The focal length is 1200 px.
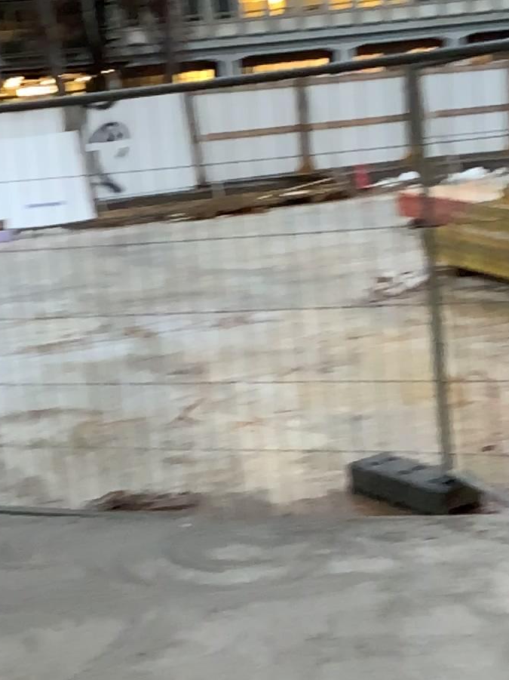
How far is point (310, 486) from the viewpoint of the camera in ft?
15.8

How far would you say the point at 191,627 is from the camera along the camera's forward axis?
3697mm

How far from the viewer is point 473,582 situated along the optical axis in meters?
3.79

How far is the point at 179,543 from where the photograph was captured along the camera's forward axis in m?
4.58

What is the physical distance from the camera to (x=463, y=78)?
14.7 feet

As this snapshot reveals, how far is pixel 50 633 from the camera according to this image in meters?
3.79

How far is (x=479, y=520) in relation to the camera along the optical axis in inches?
175

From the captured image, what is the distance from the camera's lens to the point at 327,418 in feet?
16.0

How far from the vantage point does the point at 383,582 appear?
3899mm
